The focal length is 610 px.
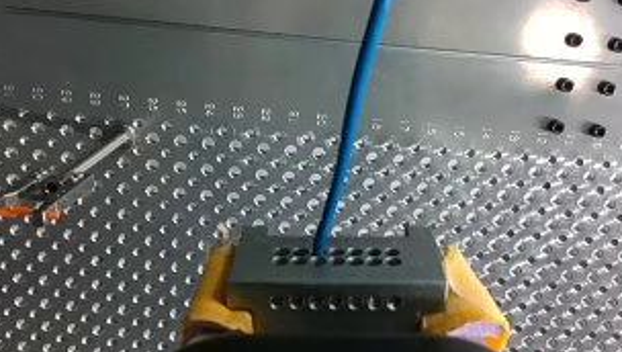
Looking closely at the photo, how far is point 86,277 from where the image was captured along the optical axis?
1.577ft

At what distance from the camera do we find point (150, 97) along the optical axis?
0.439 metres

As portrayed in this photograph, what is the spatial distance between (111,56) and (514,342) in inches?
14.79

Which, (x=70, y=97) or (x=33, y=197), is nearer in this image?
(x=33, y=197)

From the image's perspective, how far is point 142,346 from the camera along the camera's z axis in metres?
0.498

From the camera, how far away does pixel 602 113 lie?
43.5 cm

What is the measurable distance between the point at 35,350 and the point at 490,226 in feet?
1.219

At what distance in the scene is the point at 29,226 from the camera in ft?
1.544

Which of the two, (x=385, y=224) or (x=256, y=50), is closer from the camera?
(x=256, y=50)

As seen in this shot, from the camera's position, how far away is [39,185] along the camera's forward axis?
12.99 inches

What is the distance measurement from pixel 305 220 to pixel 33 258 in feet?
0.688

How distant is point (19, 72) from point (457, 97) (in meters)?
0.306

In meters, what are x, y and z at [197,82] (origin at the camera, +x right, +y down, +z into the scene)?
(-0.080, -0.065, 0.435)

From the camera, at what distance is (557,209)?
0.457 metres

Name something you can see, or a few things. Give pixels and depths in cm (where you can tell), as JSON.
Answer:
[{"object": "orange-tipped clip", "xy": [46, 195], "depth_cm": 31.4}, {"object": "small grey metal connector", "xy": [336, 262]}]

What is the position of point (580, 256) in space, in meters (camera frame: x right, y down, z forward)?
(0.206, 0.062, 0.468)

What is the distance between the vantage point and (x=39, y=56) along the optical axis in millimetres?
433

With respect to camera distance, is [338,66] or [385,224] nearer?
[338,66]
